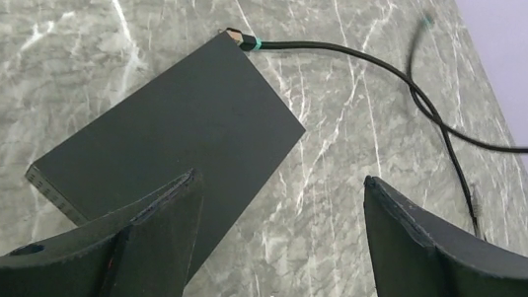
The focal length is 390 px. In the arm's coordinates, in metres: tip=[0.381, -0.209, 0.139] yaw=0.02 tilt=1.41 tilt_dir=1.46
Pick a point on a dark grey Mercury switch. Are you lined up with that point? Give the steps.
Dark grey Mercury switch: pixel (210, 116)
Going straight down, the gripper lands at: (159, 237)
Error right in the image ≈ 0.010 m
Error up in the image ≈ 0.076 m
Image right, in the arm's axes = (cos(yaw), sin(yaw)) = (cos(0.02), sin(0.02)) = (1.000, 0.020)
Image up, in the arm's axes = (-sin(yaw), cos(yaw)) = (-0.020, 1.000)
Move = error right × image right + error up × image up = 0.010 × (1.000, 0.020) + 0.076 × (-0.020, 1.000) = (0.008, 0.076) m
New position = tip + move = (0.381, -0.209) + (0.008, 0.076) = (0.389, -0.133) m
Length of the move = √(0.008² + 0.076²) = 0.076 m
Lined up (within 0.02 m)? 0.076 ≥ 0.02, so no
